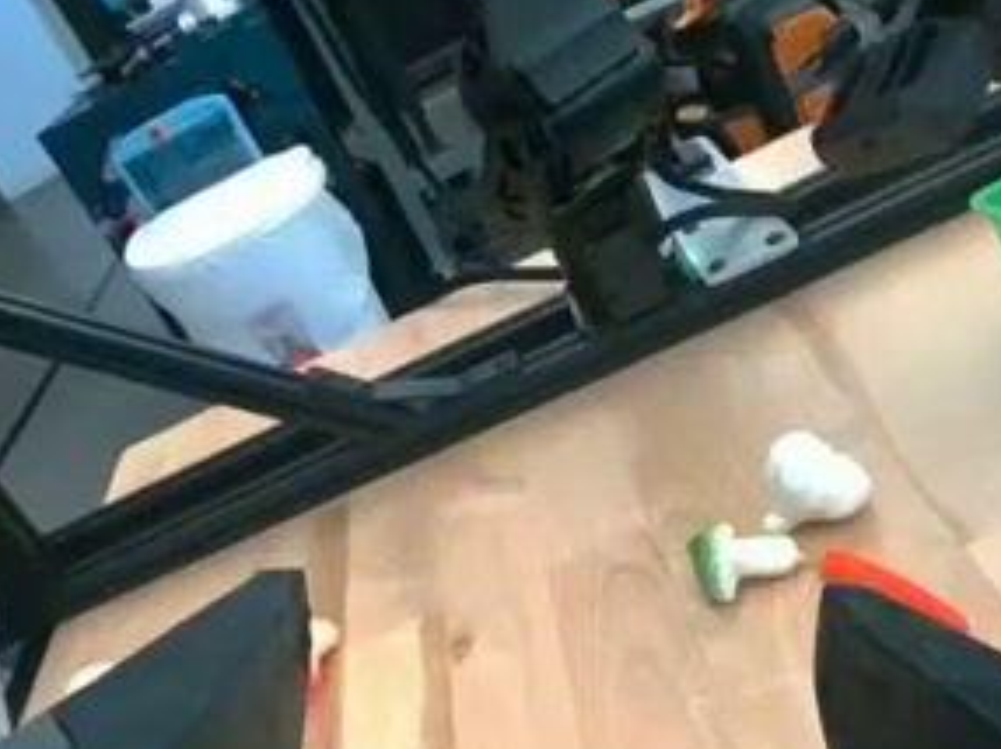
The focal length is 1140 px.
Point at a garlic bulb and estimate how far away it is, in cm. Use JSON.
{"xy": [817, 477], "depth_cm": 40.2}
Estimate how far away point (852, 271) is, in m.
0.55
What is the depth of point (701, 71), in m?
2.07
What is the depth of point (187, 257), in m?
2.32
